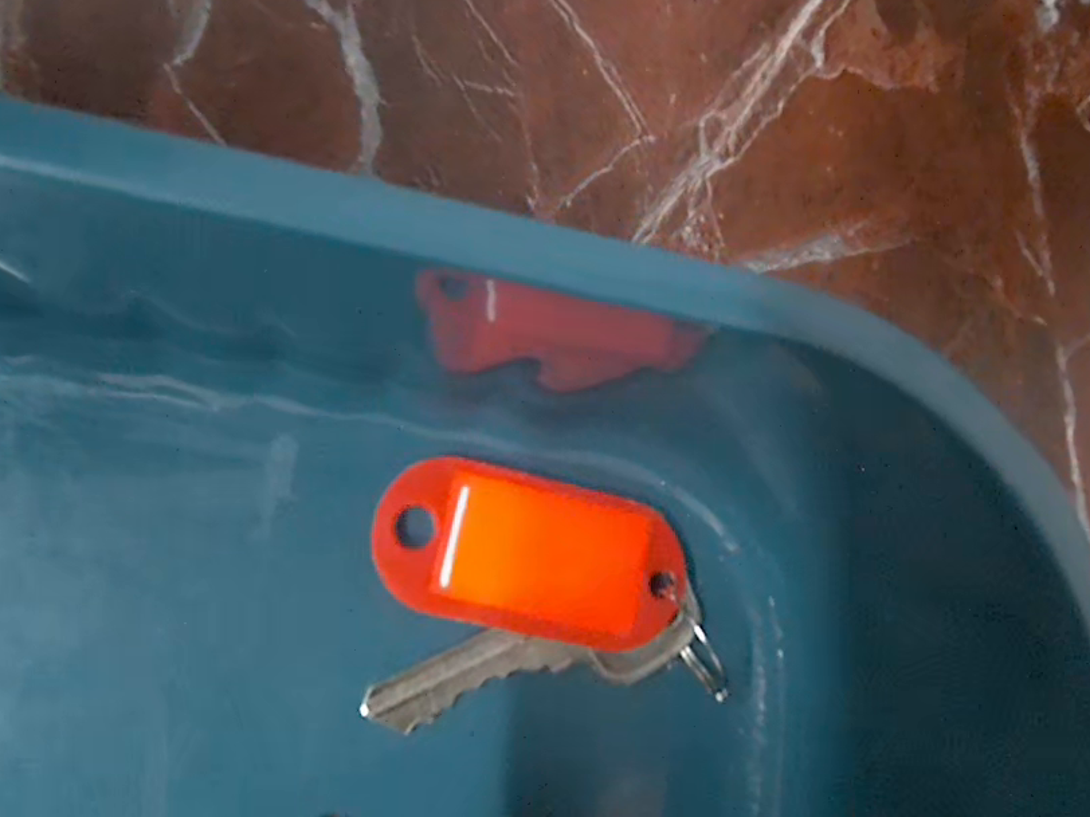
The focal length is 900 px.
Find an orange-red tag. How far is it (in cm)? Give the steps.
Position in the image: (501, 549)
Edge pixels: (375, 521), (681, 586)
Span in pixels = √((681 − 375)² + (586 − 521)²) = 313 px
True span ≈ 4.9 cm
Depth = focal length × true span ÷ span in pixels = 900 × 4.9 ÷ 313 = 14.1 cm
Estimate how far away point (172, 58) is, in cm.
14.0
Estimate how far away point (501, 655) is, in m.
0.139
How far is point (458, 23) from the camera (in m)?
0.152
